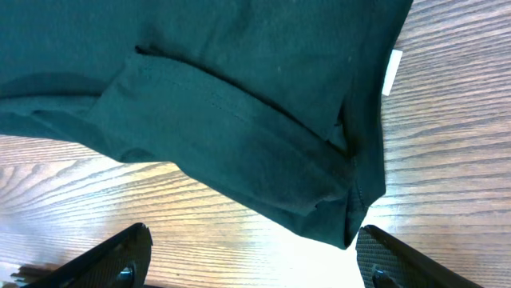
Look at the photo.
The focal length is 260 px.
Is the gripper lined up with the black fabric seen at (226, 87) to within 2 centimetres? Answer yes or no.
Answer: No
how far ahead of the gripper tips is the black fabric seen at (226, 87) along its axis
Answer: About 4.5 inches.
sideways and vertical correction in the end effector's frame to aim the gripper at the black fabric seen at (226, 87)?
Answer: Left by 0.8 inches, up by 1.2 inches.
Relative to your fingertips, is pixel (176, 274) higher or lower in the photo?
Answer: Lower.
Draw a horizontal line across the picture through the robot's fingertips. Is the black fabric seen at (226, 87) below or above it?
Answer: Above.
